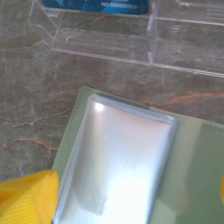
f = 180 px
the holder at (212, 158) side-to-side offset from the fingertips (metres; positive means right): +0.050
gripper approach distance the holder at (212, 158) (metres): 0.030
